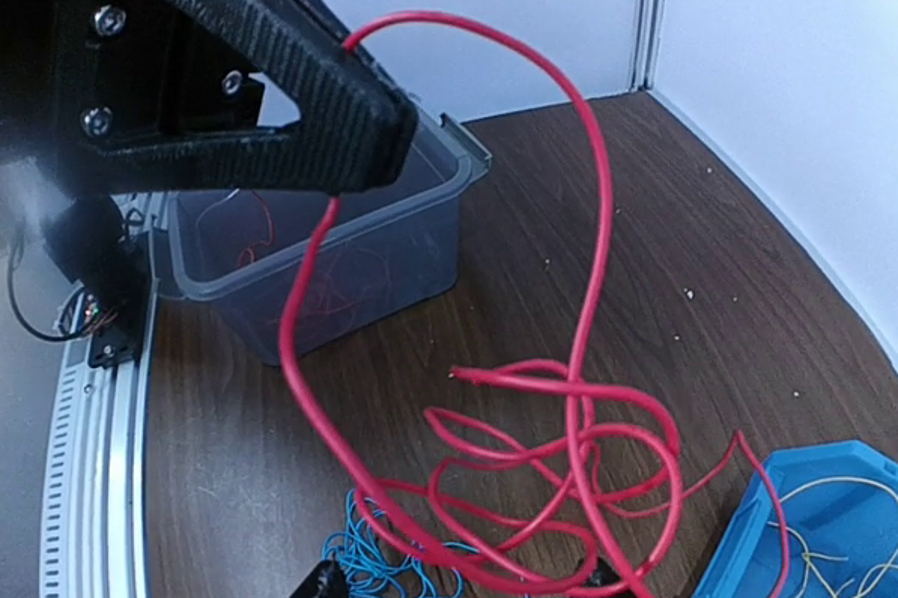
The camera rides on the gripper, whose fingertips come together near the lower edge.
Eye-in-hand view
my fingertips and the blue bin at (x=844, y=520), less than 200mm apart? No.
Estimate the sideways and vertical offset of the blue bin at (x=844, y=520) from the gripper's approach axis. Right by 271mm, down by 151mm.
